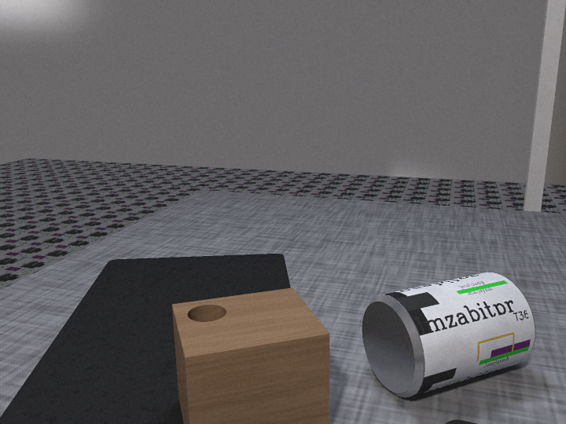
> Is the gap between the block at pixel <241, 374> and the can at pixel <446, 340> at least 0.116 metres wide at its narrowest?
no
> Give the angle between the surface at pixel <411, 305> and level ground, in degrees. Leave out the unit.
17
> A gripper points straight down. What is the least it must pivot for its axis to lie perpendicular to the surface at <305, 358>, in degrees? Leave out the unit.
90
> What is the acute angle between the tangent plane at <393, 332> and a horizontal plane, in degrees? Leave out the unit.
90
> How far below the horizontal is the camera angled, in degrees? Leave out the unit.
15
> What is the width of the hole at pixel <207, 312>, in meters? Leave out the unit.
0.026
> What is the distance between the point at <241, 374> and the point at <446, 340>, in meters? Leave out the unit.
0.144
